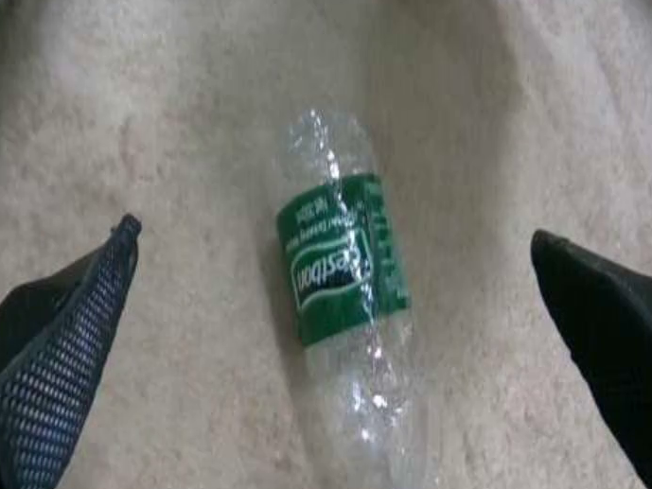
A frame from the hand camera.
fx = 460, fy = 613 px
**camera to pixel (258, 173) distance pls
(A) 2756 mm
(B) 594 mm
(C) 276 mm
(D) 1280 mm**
(C) 276 mm

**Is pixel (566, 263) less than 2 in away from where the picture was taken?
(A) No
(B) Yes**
(A) No

